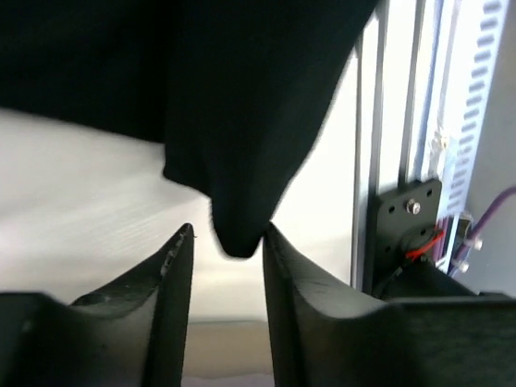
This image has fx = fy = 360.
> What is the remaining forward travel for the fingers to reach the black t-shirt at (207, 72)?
4.7 centimeters in the pointing direction.
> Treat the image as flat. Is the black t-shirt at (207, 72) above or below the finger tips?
The black t-shirt at (207, 72) appears above the finger tips in the image.
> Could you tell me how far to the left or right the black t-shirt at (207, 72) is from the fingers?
0.7 centimeters to the left or so.
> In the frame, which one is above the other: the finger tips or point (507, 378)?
The finger tips appear above point (507, 378) in the frame.
